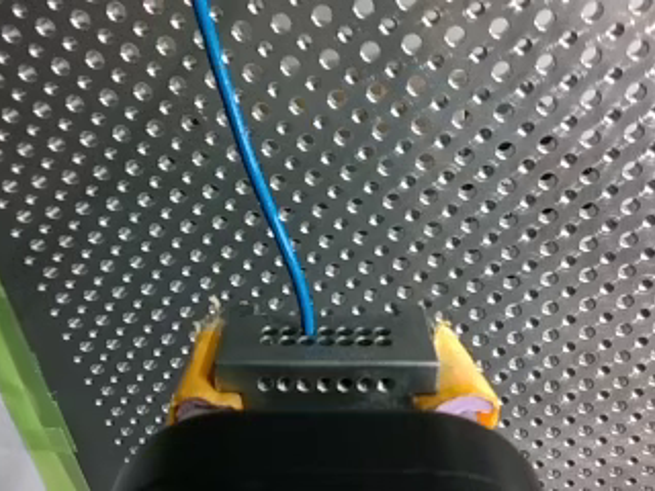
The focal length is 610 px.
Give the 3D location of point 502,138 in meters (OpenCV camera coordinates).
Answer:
(0.088, -0.054, 0.314)

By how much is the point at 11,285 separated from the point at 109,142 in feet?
0.435

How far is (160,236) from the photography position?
367 millimetres

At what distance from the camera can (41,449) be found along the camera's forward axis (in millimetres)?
477

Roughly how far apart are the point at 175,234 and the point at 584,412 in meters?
0.280

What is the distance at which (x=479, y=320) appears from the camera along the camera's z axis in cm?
37.0

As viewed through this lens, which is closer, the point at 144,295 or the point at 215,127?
the point at 215,127

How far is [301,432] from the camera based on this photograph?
0.081 m

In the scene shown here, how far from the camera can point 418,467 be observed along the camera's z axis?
76 millimetres

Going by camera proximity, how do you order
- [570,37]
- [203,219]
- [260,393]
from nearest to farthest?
[260,393] < [570,37] < [203,219]

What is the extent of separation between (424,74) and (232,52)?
0.315 ft

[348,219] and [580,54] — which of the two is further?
[348,219]

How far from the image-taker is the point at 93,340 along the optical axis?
414 mm

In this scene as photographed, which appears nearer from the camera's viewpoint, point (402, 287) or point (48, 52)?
point (48, 52)

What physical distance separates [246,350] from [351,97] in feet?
0.722

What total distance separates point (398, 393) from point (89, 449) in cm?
42.7

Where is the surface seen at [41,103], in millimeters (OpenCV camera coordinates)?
(-155, -77, 336)

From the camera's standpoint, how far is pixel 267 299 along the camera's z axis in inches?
14.95

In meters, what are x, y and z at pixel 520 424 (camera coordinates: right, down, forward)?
(0.127, 0.118, 0.405)

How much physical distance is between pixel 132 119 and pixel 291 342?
0.250m

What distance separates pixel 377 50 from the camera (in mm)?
301

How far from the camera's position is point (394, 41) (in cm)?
29.8

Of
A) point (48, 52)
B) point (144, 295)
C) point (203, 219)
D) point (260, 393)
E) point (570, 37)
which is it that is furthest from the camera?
point (144, 295)
